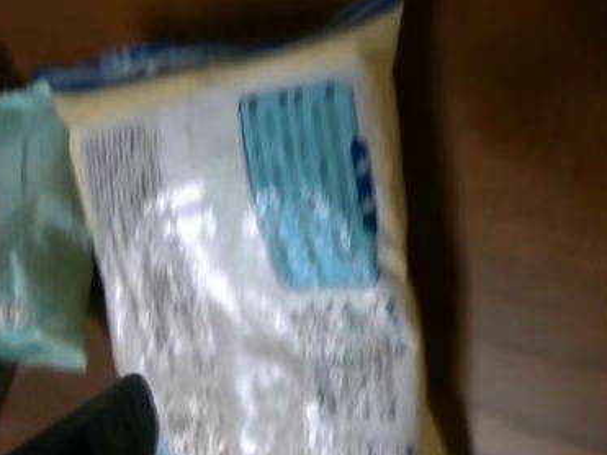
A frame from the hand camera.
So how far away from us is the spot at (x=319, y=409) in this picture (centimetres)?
That's 16.8 centimetres.
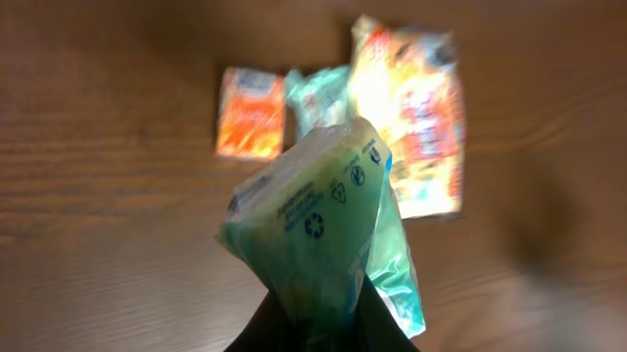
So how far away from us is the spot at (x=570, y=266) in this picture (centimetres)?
That's 47.0 centimetres.
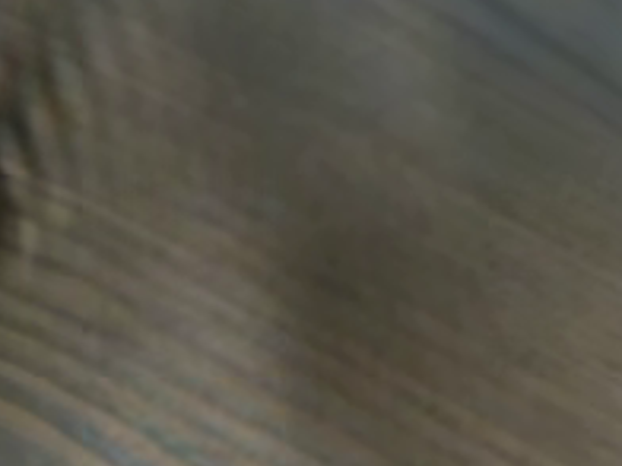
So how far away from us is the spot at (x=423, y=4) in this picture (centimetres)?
That's 39.2 centimetres.
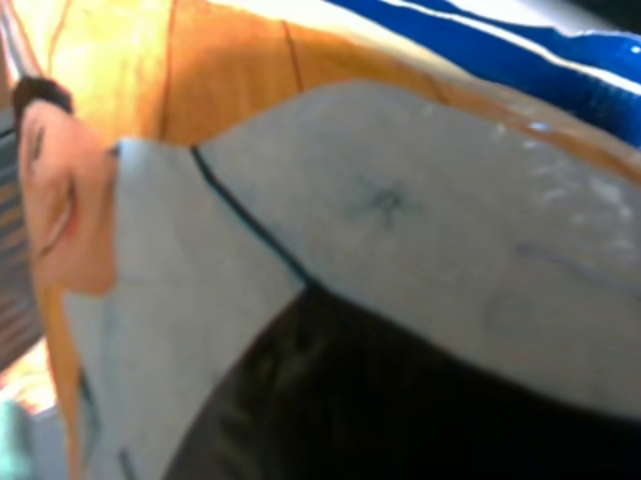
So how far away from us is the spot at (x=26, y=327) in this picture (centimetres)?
That's 40.4 centimetres.
